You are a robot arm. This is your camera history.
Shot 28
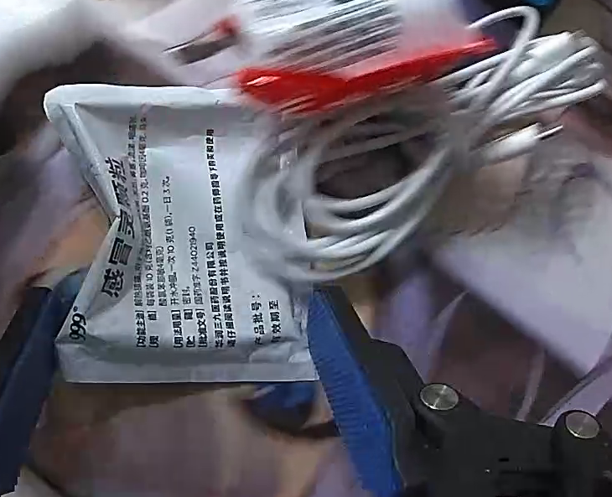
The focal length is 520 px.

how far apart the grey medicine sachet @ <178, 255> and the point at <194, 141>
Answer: 30mm
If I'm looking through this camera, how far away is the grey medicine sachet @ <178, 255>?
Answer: 123mm
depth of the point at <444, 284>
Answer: 145mm
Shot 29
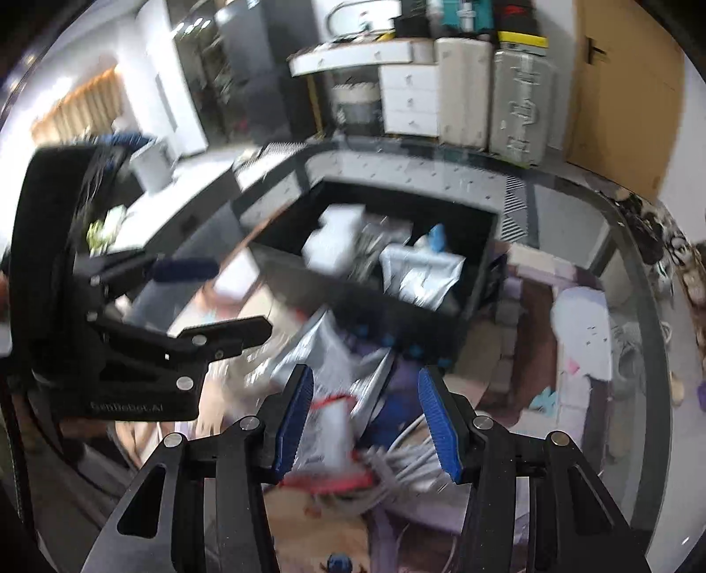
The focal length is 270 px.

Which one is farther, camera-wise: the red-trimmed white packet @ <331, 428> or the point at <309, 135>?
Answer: the point at <309, 135>
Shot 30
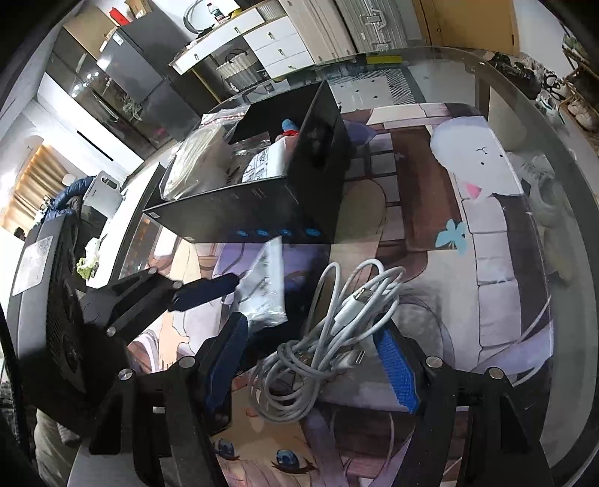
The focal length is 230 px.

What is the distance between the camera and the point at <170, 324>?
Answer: 206mm
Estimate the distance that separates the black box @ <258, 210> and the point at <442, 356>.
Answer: 145mm
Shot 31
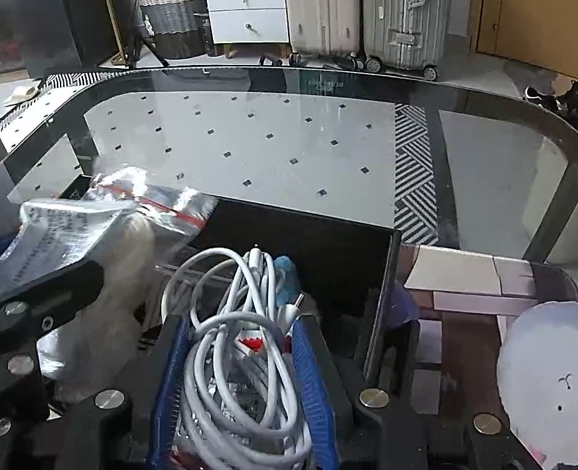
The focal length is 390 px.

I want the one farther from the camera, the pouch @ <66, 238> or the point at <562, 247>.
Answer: the point at <562, 247>
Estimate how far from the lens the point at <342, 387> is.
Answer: 83mm
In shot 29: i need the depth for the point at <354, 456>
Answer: 133mm
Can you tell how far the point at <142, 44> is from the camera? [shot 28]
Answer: 147mm
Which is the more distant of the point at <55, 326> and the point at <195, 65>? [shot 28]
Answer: the point at <195, 65>
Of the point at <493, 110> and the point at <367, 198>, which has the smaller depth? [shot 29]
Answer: the point at <367, 198>
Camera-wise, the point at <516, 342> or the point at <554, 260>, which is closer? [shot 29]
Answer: the point at <516, 342>
